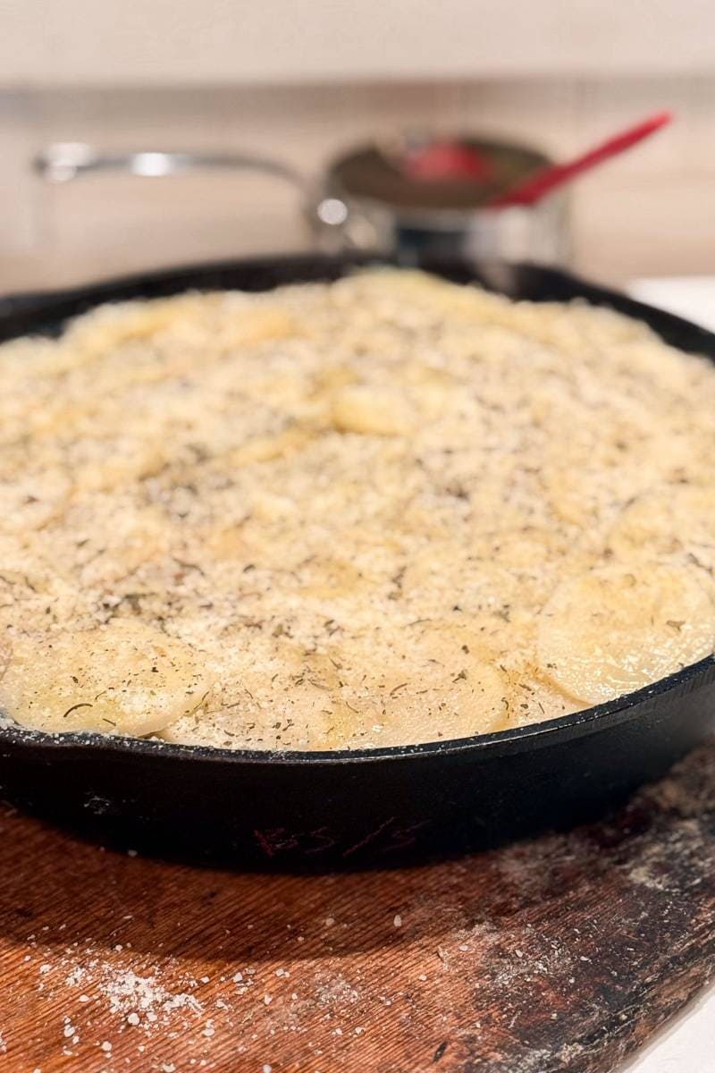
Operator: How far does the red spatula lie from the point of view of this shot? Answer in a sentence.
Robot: In camera coordinates, the red spatula has a depth of 105.1 cm.
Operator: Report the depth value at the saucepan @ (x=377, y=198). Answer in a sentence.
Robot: From the lens, the saucepan @ (x=377, y=198) is about 111.4 cm away.
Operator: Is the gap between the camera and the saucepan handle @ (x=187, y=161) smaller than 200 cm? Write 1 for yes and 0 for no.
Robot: 1
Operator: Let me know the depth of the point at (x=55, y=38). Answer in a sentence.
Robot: The camera sees the point at (x=55, y=38) at a depth of 115.2 cm.
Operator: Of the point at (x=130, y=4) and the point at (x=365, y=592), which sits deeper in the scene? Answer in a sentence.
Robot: Of the two, the point at (x=130, y=4) and the point at (x=365, y=592), the farther is the point at (x=130, y=4).
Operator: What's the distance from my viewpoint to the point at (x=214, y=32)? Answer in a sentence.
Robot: The distance from the camera to the point at (x=214, y=32) is 115.3 cm.
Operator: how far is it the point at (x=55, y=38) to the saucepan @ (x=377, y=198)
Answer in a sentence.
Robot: The 3D distance between the point at (x=55, y=38) and the saucepan @ (x=377, y=198) comes to 24.1 cm.
